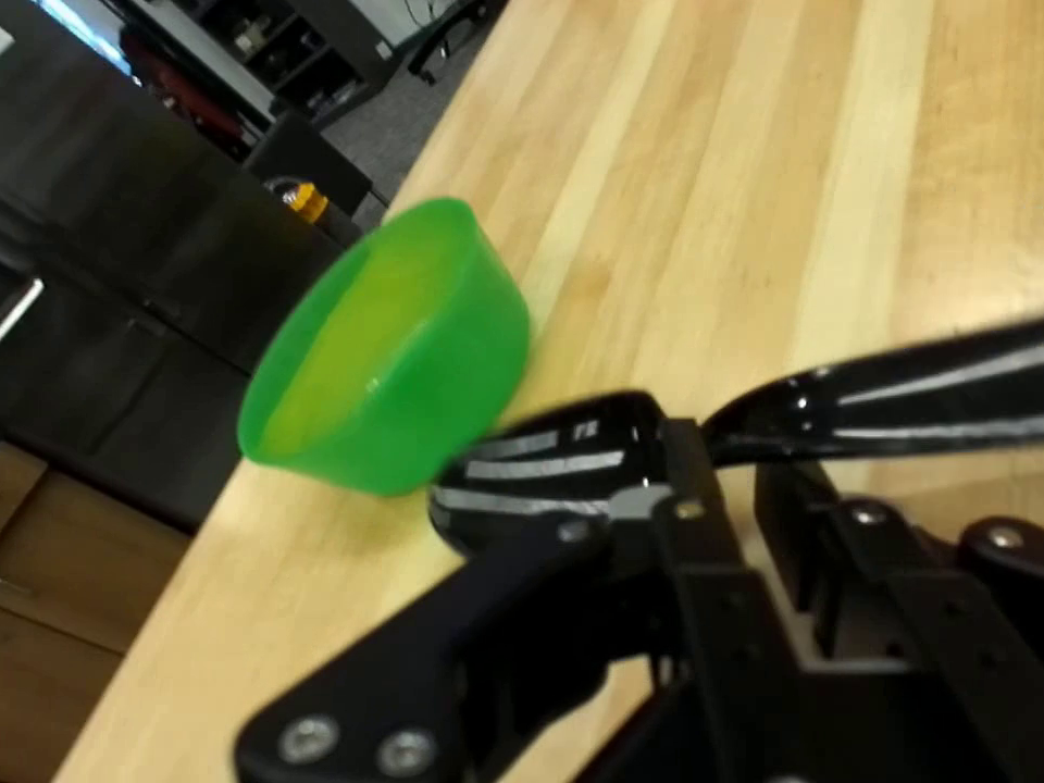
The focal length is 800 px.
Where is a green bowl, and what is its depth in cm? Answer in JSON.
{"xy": [460, 382], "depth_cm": 26.3}
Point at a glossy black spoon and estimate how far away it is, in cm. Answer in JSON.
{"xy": [536, 469], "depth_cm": 18.2}
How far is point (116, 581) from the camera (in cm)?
214.9
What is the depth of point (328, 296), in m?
0.35
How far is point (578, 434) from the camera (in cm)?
17.9
